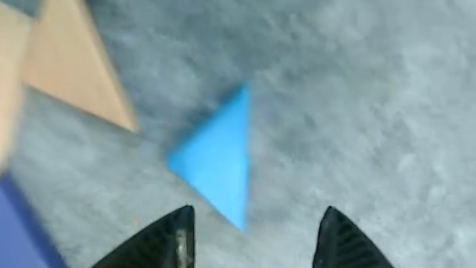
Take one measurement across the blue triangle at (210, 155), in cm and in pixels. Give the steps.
Actual span ≈ 2.4 cm
Edges: (167, 155), (248, 156)
Span in the image = √((248 - 167)² + (156 - 155)²) = 81 px
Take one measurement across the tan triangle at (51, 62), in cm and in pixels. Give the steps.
Actual span ≈ 2.4 cm
Edges: (24, 75), (101, 41)
Span in the image = √((101 - 24)² + (75 - 41)²) = 84 px
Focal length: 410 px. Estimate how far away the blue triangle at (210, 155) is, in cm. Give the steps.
Depth = focal length · actual span / span in the image = 410 · 2.4 / 81 = 12.1 cm
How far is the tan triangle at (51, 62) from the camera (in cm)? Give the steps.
Depth = focal length · actual span / span in the image = 410 · 2.4 / 84 = 11.7 cm
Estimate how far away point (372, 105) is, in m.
0.12
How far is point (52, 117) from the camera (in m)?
0.13
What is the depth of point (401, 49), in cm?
11.8
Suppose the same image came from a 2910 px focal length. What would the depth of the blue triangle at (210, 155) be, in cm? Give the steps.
Depth = focal length · actual span / span in the image = 2910 · 2.4 / 81 = 86.2 cm
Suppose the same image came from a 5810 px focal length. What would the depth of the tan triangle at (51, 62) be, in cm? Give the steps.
Depth = focal length · actual span / span in the image = 5810 · 2.4 / 84 = 166.0 cm
